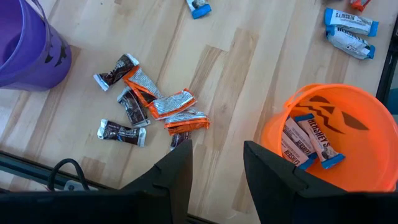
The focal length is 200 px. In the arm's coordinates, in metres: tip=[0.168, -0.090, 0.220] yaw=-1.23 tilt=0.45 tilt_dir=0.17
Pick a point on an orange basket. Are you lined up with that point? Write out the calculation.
Orange basket: at (279, 134)
Where the gripper would land: (196, 137)
Gap right in the image ≈ 0.089 m
Gap up in the image ≈ 0.007 m
Image right, in the arm's axes = (cos(yaw), sin(yaw)) = (cos(-1.23), sin(-1.23)) = (0.334, -0.942)
Image up, in the arm's axes = (-sin(yaw), cos(yaw)) = (0.942, 0.334)
Move = gap right × image right + gap up × image up = 0.089 × (0.334, -0.942) + 0.007 × (0.942, 0.334) = (0.036, -0.081) m
Goal = tip + move = (0.168, -0.090) + (0.036, -0.081) = (0.204, -0.171) m
Length of the move = √(0.036² + (-0.081)²) = 0.089 m
Lined up (within 0.02 m)? 0.089 ≥ 0.02, so no
